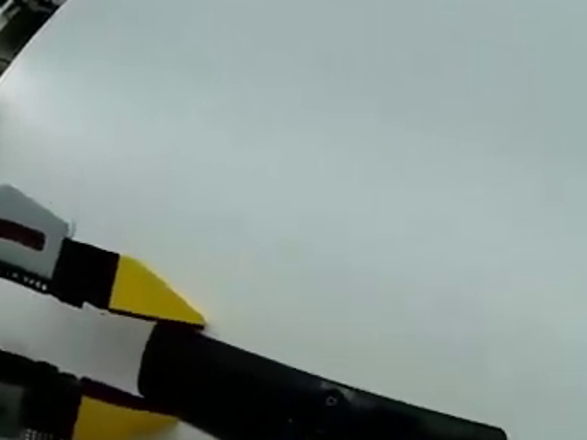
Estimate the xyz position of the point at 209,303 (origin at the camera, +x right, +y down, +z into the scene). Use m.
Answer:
(-0.039, 0.039, 0.163)

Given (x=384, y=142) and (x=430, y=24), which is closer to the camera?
(x=384, y=142)

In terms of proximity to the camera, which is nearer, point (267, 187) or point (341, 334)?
point (341, 334)

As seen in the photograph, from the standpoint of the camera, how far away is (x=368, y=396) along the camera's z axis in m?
0.12

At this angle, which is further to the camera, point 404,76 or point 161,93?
point 161,93

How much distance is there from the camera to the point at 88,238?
0.670ft

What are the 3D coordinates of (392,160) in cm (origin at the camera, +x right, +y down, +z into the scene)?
(4.7, -3.0, 17.0)

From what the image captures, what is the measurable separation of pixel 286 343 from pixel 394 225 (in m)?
0.07

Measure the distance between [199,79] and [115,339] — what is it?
0.18 meters

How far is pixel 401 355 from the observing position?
0.431 ft

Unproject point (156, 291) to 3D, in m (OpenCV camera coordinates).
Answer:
(-0.050, 0.025, 0.124)

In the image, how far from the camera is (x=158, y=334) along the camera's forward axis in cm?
15.3

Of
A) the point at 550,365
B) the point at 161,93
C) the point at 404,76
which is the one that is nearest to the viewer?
the point at 550,365

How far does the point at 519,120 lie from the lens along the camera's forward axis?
161 millimetres

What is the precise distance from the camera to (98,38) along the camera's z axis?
350 millimetres

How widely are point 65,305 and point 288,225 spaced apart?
0.15 m

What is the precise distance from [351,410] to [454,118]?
0.488ft

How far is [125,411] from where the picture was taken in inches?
4.40

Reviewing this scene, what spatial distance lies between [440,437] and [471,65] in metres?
0.20

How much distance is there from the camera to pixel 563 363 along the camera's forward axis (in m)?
0.11

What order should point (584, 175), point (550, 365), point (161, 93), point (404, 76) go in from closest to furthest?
point (550, 365) → point (584, 175) → point (404, 76) → point (161, 93)

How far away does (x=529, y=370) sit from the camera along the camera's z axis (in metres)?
0.11

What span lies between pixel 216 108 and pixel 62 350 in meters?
0.18
